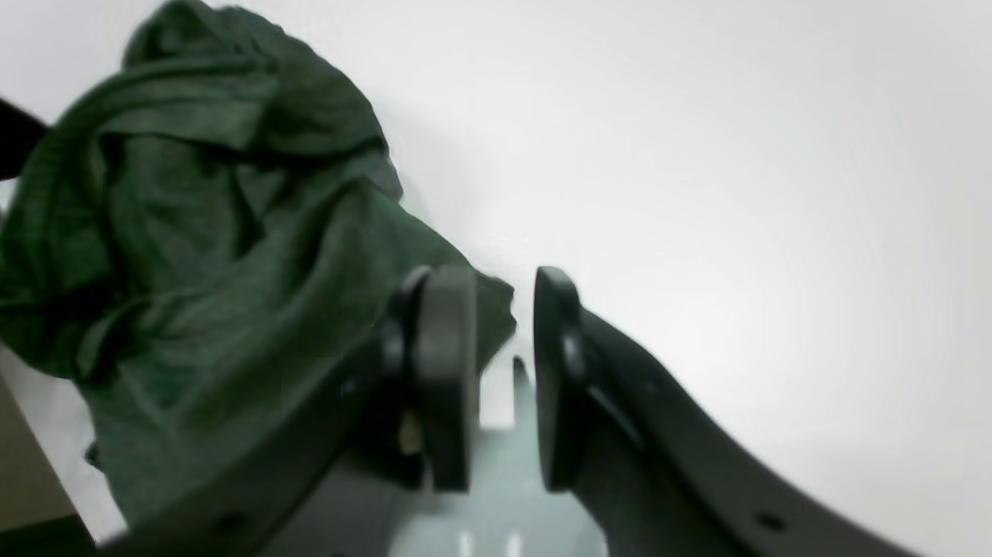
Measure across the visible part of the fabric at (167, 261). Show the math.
Real span ≈ 16.2 cm
Edges: (42, 370), (361, 95)
Span in pixels = sqrt((361 - 42)^2 + (370 - 95)^2) = 421 px
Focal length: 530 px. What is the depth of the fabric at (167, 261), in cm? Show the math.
Distance from the camera = focal length * real span / span in pixels = 530 * 16.2 / 421 = 20.4 cm
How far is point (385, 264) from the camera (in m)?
0.196
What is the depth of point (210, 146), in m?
0.200
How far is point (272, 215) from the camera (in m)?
0.209
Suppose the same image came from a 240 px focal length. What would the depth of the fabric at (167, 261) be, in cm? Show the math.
Distance from the camera = focal length * real span / span in pixels = 240 * 16.2 / 421 = 9.2 cm
